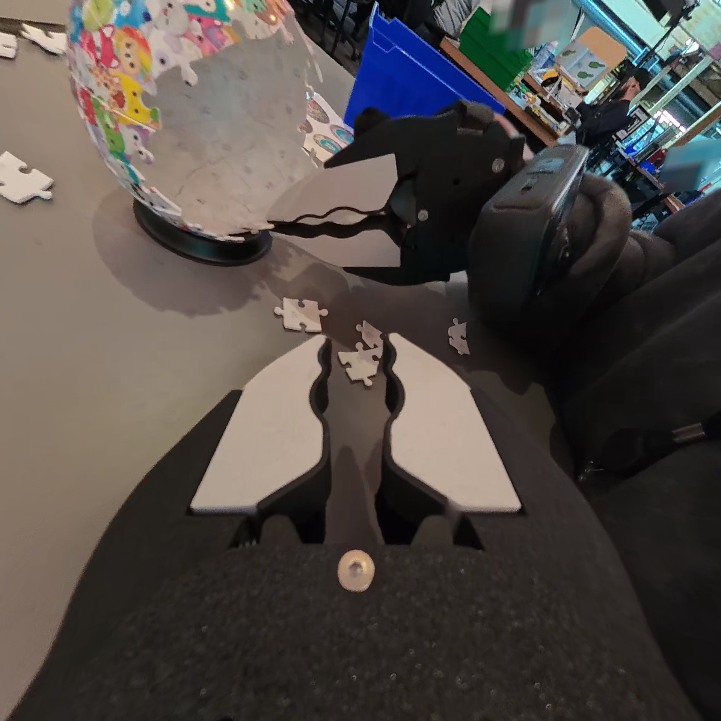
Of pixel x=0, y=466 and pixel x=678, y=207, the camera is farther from pixel x=678, y=207.
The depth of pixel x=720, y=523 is 0.176 meters.
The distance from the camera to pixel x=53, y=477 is 0.122 meters.
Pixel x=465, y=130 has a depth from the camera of 0.150 meters.
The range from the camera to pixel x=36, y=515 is 0.115 meters.
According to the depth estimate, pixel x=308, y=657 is 0.041 meters from the camera.
